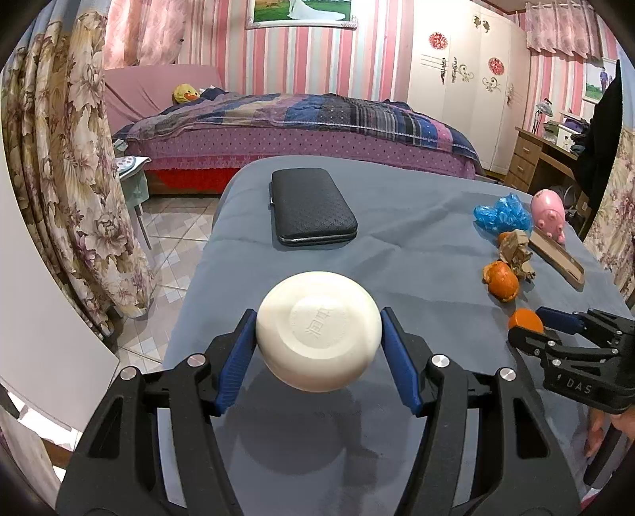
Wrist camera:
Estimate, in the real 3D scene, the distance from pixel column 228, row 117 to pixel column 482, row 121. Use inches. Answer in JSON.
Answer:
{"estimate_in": 102.5}
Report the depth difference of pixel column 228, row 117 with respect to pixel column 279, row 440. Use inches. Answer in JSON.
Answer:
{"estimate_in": 37.4}
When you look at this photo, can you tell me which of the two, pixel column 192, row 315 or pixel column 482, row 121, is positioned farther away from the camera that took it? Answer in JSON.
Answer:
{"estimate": "pixel column 482, row 121"}
